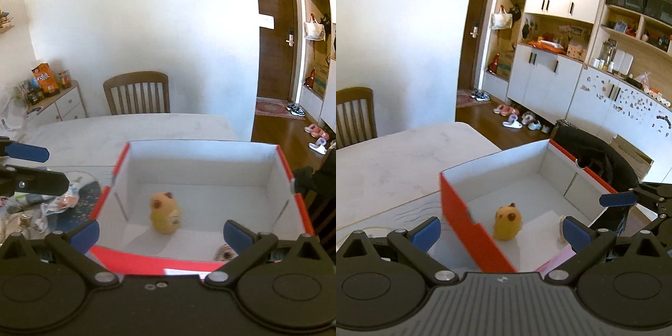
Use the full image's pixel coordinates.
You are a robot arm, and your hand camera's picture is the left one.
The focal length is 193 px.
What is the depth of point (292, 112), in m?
2.118
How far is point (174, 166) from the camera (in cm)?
37.3
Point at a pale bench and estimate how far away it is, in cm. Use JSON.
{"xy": [140, 129], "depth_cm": 60.3}
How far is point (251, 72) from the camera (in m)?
1.030
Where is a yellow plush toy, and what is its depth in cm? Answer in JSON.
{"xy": [165, 215], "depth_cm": 28.1}
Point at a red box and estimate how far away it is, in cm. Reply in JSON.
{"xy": [303, 206], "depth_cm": 20.0}
